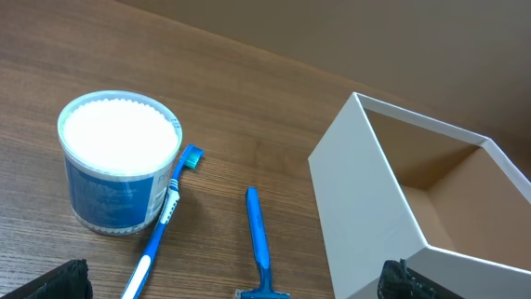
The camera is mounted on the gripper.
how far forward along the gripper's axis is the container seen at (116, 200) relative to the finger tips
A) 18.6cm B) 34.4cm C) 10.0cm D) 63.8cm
C) 10.0cm
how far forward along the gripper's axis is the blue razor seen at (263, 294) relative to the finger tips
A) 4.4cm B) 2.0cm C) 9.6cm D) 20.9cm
C) 9.6cm
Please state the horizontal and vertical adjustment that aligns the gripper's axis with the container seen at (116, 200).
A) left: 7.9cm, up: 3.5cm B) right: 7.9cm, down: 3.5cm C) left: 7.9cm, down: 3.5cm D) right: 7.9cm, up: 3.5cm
C) left: 7.9cm, down: 3.5cm
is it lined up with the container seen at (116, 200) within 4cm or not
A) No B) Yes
A) No
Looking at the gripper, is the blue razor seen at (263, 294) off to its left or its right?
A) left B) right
B) right
